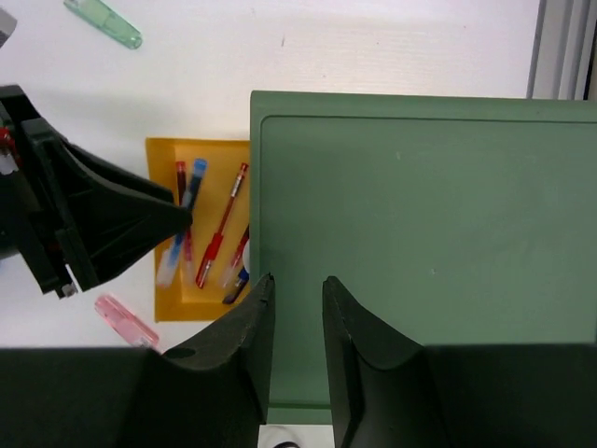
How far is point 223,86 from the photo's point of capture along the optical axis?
1.306 ft

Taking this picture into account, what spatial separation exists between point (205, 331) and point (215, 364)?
0.03 metres

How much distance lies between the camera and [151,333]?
0.43m

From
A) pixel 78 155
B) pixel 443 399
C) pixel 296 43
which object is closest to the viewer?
pixel 443 399

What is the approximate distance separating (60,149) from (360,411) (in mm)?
180

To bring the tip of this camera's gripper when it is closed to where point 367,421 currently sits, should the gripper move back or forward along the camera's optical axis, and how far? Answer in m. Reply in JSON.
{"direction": "back", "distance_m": 0.085}

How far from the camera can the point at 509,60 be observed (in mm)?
395

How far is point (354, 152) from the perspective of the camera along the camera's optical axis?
0.642 feet

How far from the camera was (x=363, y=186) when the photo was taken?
0.20 meters

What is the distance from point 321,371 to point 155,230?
0.14m

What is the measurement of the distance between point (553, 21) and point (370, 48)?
200mm

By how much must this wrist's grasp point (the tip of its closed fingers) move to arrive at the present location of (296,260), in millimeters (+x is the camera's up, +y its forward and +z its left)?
(4, 52, 2)

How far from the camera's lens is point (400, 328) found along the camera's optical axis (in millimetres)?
207

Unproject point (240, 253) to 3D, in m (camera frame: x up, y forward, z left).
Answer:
(-0.028, 0.415, 0.074)

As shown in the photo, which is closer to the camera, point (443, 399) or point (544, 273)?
point (443, 399)

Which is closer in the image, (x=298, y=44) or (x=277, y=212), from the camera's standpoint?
(x=277, y=212)

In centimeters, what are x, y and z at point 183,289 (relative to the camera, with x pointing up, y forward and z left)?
(-7.0, 41.9, 14.0)

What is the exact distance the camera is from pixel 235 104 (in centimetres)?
40.0

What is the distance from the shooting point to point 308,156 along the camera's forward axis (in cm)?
19.5

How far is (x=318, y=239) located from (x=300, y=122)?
63 millimetres

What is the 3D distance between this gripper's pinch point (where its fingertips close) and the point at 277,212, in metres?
0.06

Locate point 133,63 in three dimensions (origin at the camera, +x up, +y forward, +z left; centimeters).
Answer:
(18.0, 39.5, 18.6)

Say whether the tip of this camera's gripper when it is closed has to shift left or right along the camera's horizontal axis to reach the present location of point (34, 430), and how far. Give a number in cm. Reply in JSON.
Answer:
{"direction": "left", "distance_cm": 1.9}

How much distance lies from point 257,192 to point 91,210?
0.322ft

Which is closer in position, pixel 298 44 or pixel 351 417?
pixel 351 417

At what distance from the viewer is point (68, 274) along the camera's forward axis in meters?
0.21

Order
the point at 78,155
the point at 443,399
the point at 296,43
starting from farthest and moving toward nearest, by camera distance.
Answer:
the point at 296,43 > the point at 78,155 > the point at 443,399
